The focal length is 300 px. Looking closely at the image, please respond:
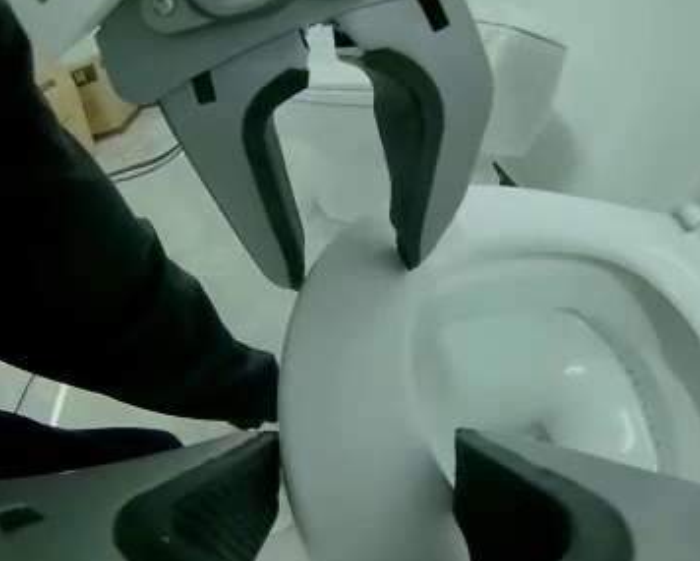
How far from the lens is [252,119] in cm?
8.6

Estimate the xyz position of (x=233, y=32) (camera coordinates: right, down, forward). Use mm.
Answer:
(-34, -69, 67)

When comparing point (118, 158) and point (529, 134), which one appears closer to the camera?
point (529, 134)

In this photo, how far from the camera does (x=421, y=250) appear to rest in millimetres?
128

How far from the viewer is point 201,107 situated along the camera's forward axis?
0.081 meters

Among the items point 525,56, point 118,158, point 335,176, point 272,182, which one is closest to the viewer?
point 272,182

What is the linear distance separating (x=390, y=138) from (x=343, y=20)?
0.056 m

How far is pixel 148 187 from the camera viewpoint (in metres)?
1.138

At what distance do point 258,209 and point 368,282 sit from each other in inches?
2.00

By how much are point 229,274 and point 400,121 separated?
80.7 cm

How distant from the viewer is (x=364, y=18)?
0.071 meters

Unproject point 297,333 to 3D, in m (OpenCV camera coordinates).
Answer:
(-0.019, 0.019, 0.104)

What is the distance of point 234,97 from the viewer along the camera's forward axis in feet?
0.263

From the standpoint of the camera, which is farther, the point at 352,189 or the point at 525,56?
the point at 352,189

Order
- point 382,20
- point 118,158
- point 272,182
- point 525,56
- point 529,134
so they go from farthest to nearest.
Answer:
point 118,158 → point 529,134 → point 525,56 → point 272,182 → point 382,20

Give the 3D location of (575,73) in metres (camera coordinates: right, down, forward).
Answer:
(0.616, -0.583, 0.604)

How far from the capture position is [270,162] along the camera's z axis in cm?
9.7

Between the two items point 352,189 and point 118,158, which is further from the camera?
point 118,158

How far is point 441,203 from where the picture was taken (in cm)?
11.3

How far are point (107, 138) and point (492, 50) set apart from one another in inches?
87.15

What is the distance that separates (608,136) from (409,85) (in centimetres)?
85.0

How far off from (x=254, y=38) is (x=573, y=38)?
101.5 centimetres

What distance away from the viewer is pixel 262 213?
0.346ft
